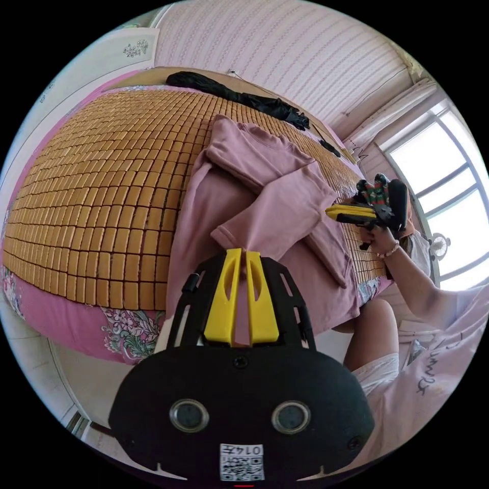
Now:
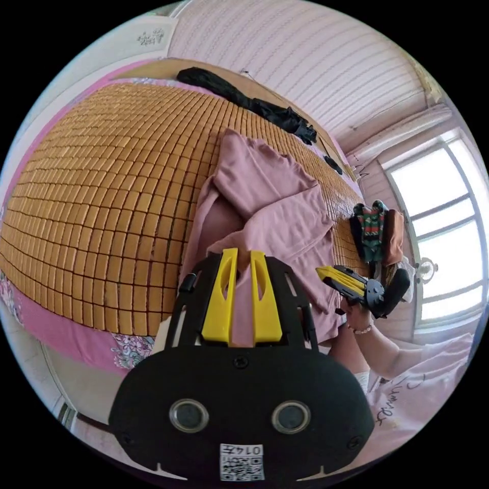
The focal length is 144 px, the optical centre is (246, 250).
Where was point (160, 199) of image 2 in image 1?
[155, 175]
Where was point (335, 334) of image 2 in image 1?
[357, 314]
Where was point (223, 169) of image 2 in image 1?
[215, 144]
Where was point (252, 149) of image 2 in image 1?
[244, 131]
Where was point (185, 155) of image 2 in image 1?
[178, 140]
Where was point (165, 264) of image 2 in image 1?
[159, 231]
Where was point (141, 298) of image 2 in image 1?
[134, 267]
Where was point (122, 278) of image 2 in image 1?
[115, 247]
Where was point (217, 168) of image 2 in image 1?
[209, 144]
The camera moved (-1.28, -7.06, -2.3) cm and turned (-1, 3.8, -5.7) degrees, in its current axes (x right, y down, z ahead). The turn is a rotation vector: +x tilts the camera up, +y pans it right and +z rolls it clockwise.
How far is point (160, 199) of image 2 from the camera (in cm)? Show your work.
Match in image 1: (155, 175)
Lens distortion: too large to triangulate
Depth by eye ≈ 23.0 cm
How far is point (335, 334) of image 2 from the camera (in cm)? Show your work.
Match in image 1: (357, 314)
Lens distortion: too large to triangulate
Depth by eye ≈ 40.5 cm
